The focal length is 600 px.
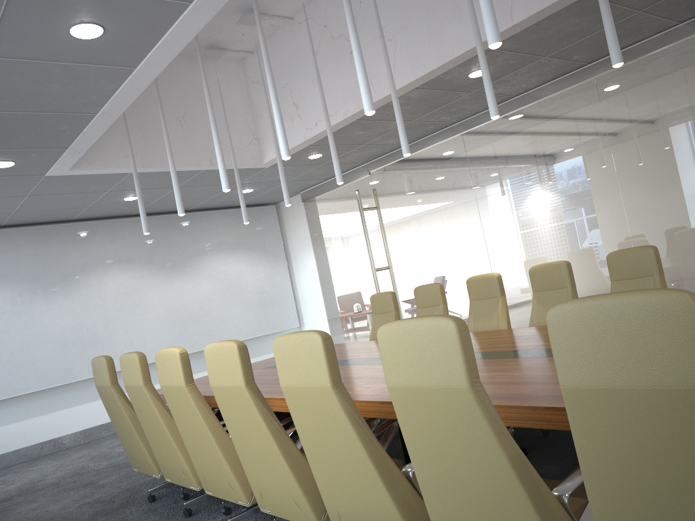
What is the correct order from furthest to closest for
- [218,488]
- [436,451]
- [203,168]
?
1. [203,168]
2. [218,488]
3. [436,451]

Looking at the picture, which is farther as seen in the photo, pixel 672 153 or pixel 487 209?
pixel 487 209

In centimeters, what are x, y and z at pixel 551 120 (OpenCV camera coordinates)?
(251, -172, 740)

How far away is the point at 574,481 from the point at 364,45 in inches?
215

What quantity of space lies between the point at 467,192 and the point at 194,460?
18.2 feet

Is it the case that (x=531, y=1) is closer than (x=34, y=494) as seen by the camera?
Yes

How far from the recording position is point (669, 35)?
623 centimetres

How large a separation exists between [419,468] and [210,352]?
1611mm

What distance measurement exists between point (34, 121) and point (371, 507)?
4.35m

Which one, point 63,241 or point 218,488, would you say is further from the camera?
point 63,241

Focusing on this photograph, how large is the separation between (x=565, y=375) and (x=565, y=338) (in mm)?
114

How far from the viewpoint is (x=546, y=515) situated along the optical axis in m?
2.12

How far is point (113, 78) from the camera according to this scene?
463 centimetres

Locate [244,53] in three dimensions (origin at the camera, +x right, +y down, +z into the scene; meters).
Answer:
(-1.42, -2.85, 8.30)

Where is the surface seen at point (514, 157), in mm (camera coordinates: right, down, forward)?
(2184, -1342, 7858)

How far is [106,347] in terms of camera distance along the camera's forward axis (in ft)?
31.7

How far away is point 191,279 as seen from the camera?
1072cm

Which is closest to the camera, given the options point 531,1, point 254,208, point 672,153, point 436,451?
point 436,451

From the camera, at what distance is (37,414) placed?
908cm

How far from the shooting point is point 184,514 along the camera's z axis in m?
4.87

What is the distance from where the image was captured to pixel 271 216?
1199cm

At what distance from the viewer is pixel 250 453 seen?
3.62 m

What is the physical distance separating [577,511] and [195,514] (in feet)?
11.1
